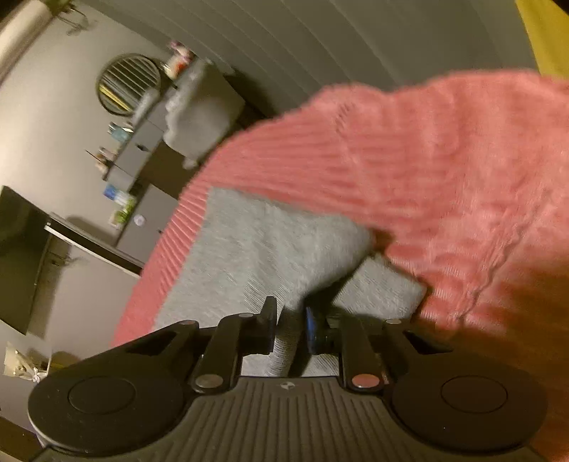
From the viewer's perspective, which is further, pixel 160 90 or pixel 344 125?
pixel 160 90

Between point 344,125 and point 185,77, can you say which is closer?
point 344,125

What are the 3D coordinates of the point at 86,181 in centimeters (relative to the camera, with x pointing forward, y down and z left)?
(136.1, -41.6, 133.0)

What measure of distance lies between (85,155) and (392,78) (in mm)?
1784

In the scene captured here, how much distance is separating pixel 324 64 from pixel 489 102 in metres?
1.022

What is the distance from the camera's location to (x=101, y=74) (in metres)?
1.187

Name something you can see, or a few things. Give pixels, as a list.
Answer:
- pants (249, 256)

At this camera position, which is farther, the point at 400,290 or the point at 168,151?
the point at 168,151

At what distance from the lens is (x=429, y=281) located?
0.139m

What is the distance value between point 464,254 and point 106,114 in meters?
1.947

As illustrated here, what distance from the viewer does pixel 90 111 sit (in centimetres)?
123.3

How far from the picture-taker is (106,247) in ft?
4.582

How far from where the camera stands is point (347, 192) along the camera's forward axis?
22.1 centimetres

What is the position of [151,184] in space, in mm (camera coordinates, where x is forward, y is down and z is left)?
(1311, -327, 752)

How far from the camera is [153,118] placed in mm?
1217

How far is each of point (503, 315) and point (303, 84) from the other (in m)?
1.305

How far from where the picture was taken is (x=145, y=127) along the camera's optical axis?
120.8cm

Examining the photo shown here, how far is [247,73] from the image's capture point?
125.8cm
